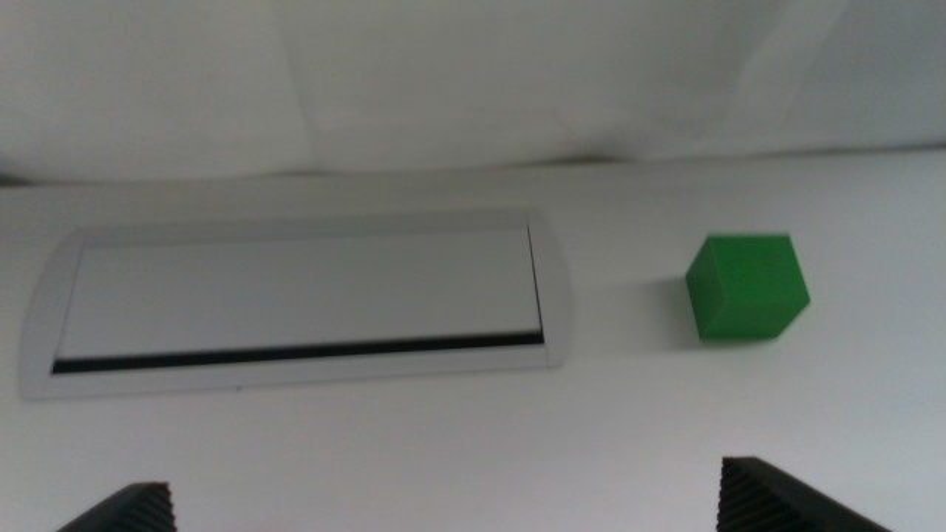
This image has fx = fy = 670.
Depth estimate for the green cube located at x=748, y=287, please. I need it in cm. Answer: Approx. 39.6 centimeters.
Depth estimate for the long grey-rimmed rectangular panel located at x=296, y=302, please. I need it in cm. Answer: Approx. 44.5 centimeters.
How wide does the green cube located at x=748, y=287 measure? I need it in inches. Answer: Approx. 2.8 inches.
